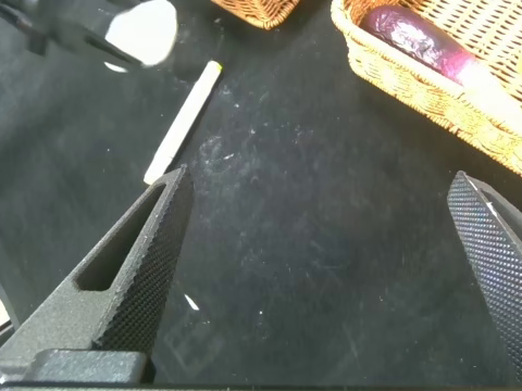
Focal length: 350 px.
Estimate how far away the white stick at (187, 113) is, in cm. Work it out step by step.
Real span ≈ 15.5 cm
Opposite edges: (148, 184), (216, 63)
Span in pixels = √((216 - 148)² + (184 - 63)²) = 139 px
Distance from the camera = focal length × real span / span in pixels = 350 × 15.5 / 139 = 39.0 cm
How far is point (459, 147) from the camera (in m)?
0.288
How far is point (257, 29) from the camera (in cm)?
39.6
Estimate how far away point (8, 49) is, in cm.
57.6
